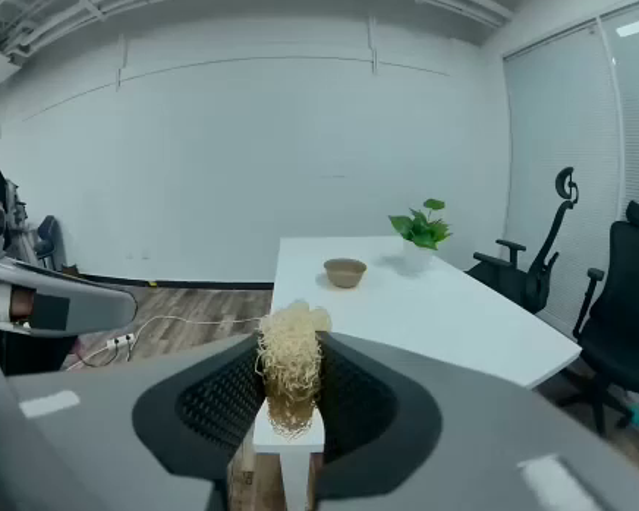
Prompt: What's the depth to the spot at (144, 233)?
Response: 1.69 m.

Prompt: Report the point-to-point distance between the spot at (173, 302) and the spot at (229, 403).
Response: 2.12 m.

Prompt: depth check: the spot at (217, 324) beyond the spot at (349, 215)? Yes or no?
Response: No.

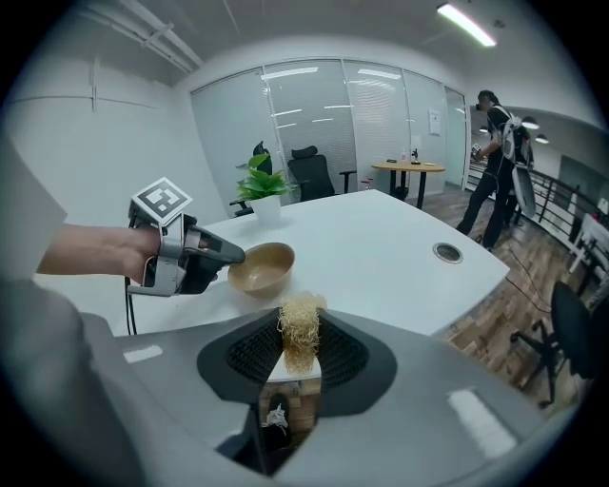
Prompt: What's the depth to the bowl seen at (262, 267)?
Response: 0.27 m.

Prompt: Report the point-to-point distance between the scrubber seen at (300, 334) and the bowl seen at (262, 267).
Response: 0.20 m.

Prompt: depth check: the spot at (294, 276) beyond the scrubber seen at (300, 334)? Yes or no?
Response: Yes.

